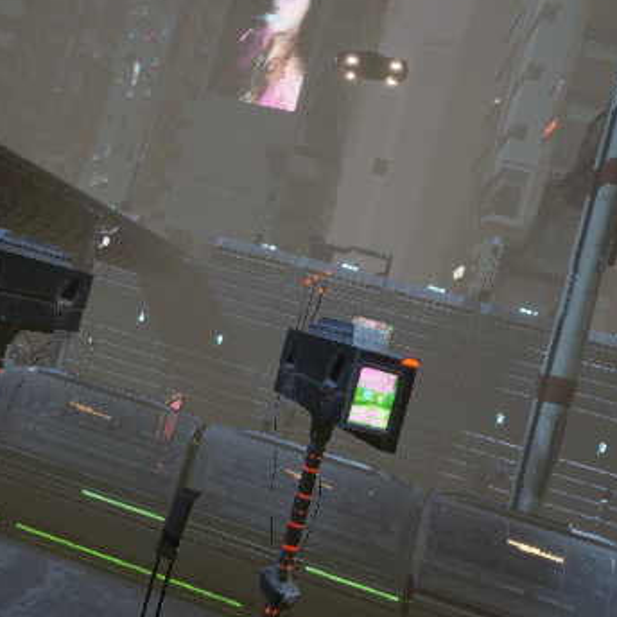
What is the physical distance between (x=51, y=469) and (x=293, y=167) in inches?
1504

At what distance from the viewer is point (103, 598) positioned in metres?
18.7

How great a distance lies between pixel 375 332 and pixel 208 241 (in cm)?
4156

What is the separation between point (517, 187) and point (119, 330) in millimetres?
40402

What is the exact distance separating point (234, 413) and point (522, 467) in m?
18.8

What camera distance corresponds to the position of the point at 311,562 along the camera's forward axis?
19718 mm

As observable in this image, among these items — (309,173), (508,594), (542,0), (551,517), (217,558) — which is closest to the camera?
(217,558)

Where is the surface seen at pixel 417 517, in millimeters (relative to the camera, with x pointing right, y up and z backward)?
(3530, -7032, -19915)

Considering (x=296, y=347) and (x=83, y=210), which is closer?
(x=296, y=347)

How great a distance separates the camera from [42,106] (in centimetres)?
5054

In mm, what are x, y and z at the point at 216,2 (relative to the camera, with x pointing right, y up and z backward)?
(-9127, 29483, -54282)

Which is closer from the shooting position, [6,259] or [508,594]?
[6,259]

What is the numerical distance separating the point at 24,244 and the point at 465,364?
3108 centimetres

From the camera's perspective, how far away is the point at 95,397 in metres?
22.8

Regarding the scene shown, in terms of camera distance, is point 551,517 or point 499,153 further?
point 499,153

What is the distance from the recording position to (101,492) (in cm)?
2014

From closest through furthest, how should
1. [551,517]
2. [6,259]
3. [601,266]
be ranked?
[6,259] < [601,266] < [551,517]

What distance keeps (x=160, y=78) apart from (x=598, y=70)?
3994 centimetres

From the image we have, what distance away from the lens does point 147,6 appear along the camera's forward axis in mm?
52509

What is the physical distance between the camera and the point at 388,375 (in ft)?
29.7

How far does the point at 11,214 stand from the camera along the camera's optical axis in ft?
60.1

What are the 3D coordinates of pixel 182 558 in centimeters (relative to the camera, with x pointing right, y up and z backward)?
(-456, -884, -2003)

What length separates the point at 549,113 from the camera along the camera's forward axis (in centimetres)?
5730
